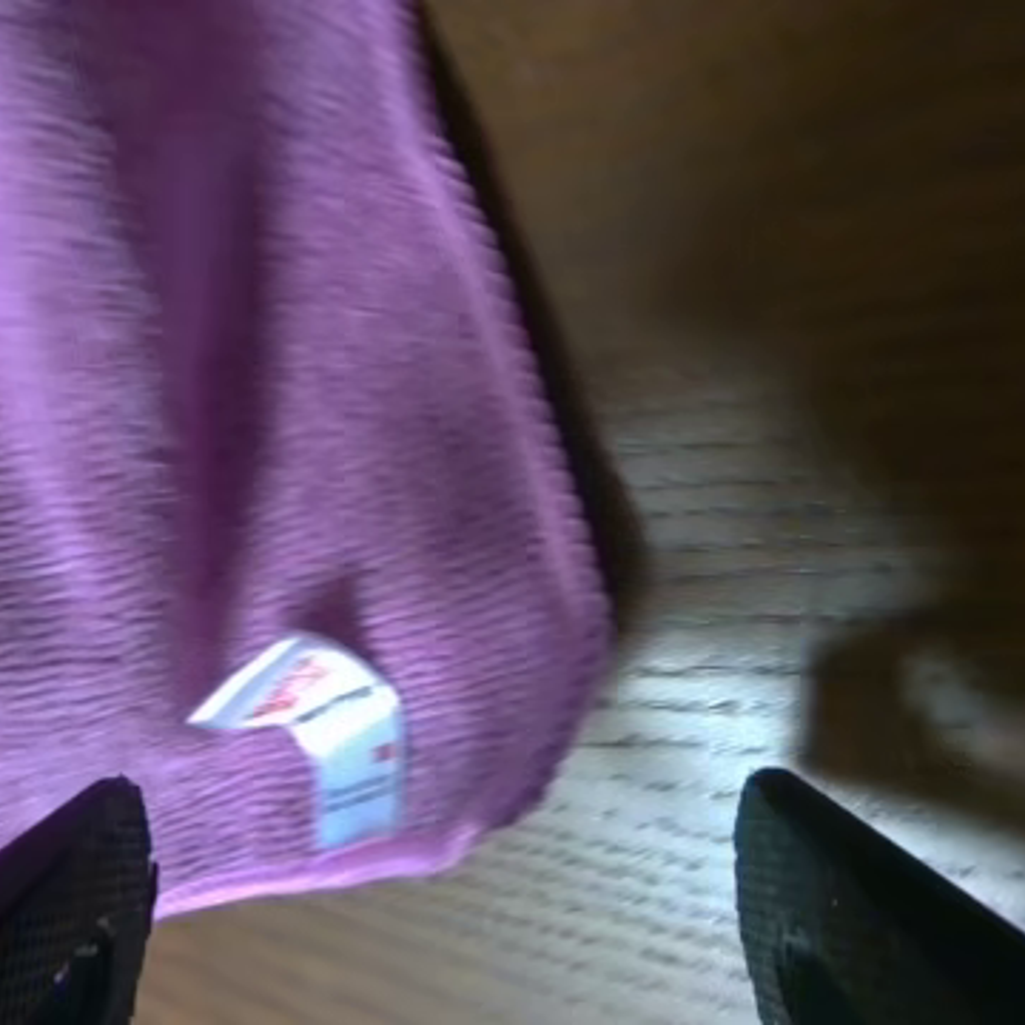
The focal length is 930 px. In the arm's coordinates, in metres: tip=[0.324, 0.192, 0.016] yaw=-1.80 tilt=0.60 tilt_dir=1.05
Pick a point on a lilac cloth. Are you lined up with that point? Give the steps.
Lilac cloth: pixel (109, 411)
Spot straight below the gripper: (541, 740)
Offset right in the image ≈ -0.046 m
Offset up in the image ≈ 0.041 m
Image right, in the arm's axes = (cos(yaw), sin(yaw)) = (cos(-1.80), sin(-1.80)) = (-0.227, -0.974)
Image up, in the arm's axes = (-sin(yaw), cos(yaw)) = (0.974, -0.227)
Move = offset right · image right + offset up · image up = -0.046 · (-0.227, -0.974) + 0.041 · (0.974, -0.227) = (0.050, 0.035) m
Goal = tip + move = (0.324, 0.192) + (0.050, 0.035) = (0.374, 0.227) m
Length of the move = √(0.050² + 0.035²) = 0.061 m
Lined up (within 0.02 m)? 0.061 ≥ 0.02, so no
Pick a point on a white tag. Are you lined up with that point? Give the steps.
White tag: pixel (306, 687)
Spot straight below the gripper: (541, 740)
Offset right in the image ≈ -0.035 m
Offset up in the image ≈ -0.001 m
Image right, in the arm's axes = (cos(yaw), sin(yaw)) = (cos(-1.80), sin(-1.80)) = (-0.227, -0.974)
Image up, in the arm's axes = (-sin(yaw), cos(yaw)) = (0.974, -0.227)
Move = offset right · image right + offset up · image up = -0.035 · (-0.227, -0.974) + (-0.001) · (0.974, -0.227) = (0.007, 0.034) m
Goal = tip + move = (0.324, 0.192) + (0.007, 0.034) = (0.331, 0.226) m
Length of the move = √(0.007² + 0.034²) = 0.035 m
Lined up (within 0.02 m)? 0.035 ≥ 0.02, so no
